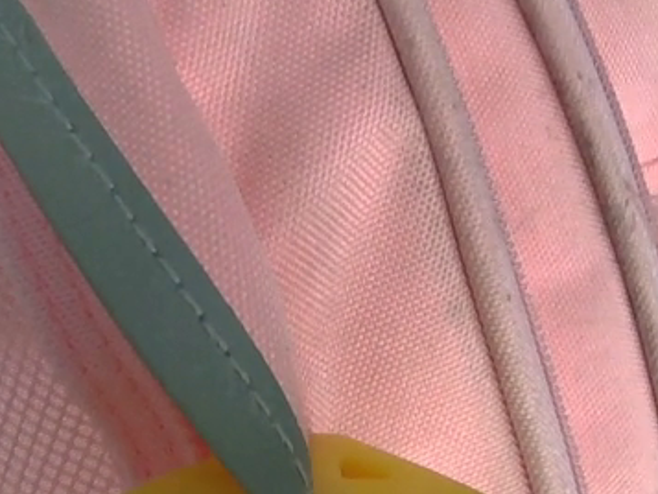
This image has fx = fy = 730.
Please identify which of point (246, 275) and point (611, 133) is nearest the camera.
Point (246, 275)

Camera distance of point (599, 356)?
12.5 cm

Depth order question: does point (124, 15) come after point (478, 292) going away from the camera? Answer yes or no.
No

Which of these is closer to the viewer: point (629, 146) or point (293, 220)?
Point (293, 220)

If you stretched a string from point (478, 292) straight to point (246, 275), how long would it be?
3.7 cm

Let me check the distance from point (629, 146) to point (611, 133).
0.5 cm

